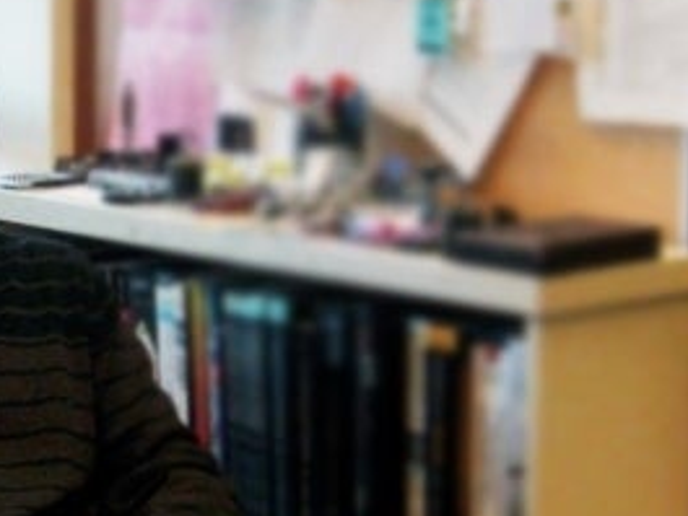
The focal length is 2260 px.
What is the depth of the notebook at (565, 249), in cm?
181.2
